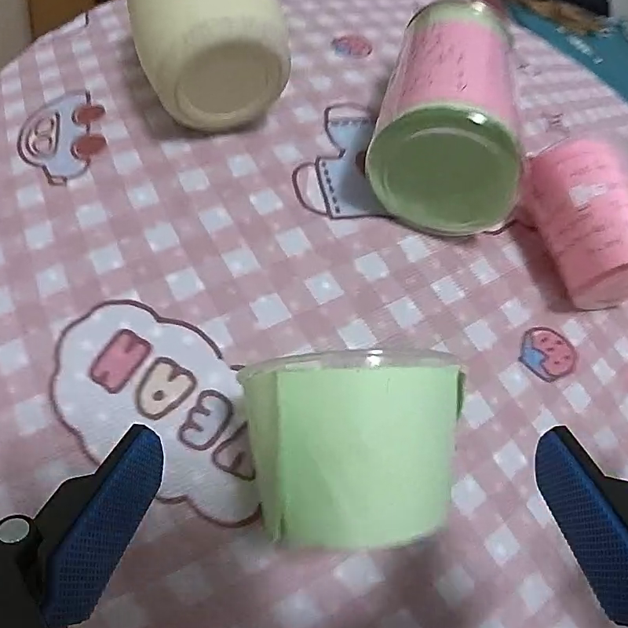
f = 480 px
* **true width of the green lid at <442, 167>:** 6.3 cm.
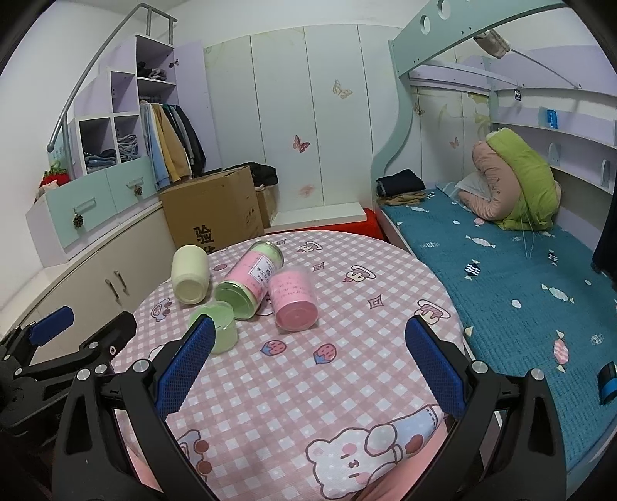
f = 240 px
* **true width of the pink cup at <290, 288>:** 5.6 cm.
